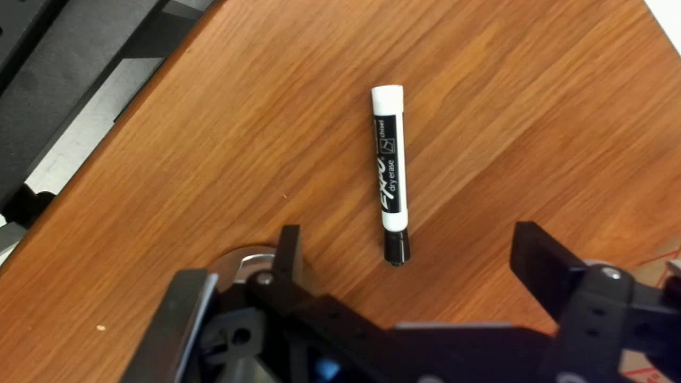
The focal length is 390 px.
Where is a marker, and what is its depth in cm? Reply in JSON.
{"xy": [386, 94], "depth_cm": 23.3}
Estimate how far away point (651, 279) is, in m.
0.293
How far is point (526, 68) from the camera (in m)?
0.246
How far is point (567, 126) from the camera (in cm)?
26.1
